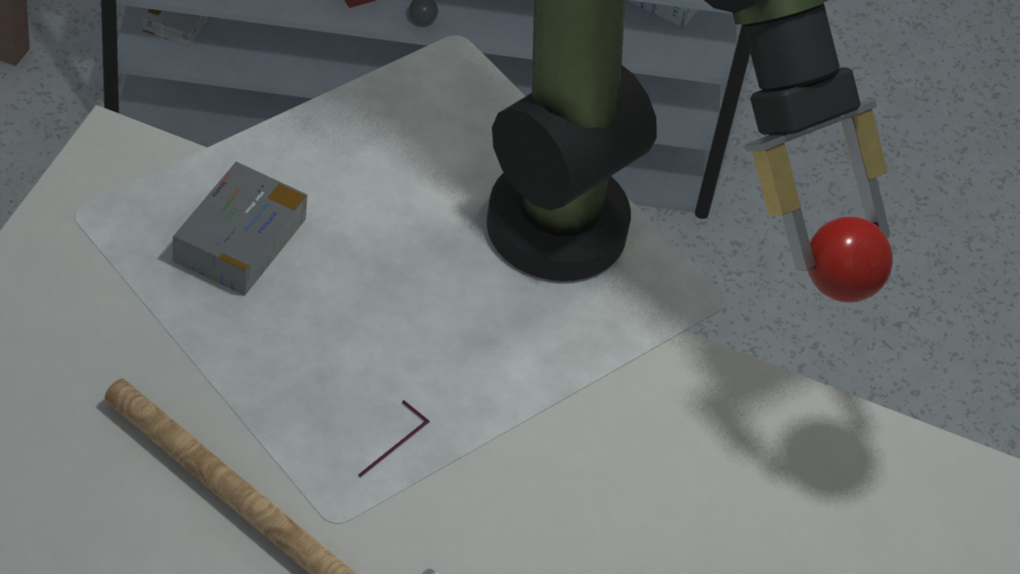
Q: For this image, determine the depth of the box seen at 240,228.
(A) 0.89 m
(B) 2.17 m
(C) 1.38 m
(D) 0.57 m
A: B
Q: For this image, determine the depth of the hex key seen at 401,441.
(A) 2.07 m
(B) 1.07 m
A: A
Q: For this image, determine the depth of the point at 792,430.
(A) 0.98 m
(B) 2.13 m
A: B
Q: For this image, determine the depth of the point at 106,280.
(A) 0.78 m
(B) 2.16 m
(C) 1.30 m
(D) 0.47 m
A: B
Q: For this image, determine the depth of the point at 486,26.
(A) 11.27 m
(B) 20.96 m
(C) 3.26 m
(D) 6.06 m
A: C
Q: For this image, determine the depth of the point at 844,236.
(A) 0.60 m
(B) 1.07 m
(C) 1.92 m
(D) 3.44 m
A: C
Q: In three-dimensional space, how far apart are the box seen at 240,228 and the hex key seen at 401,441?
(A) 0.26 m
(B) 0.49 m
A: A
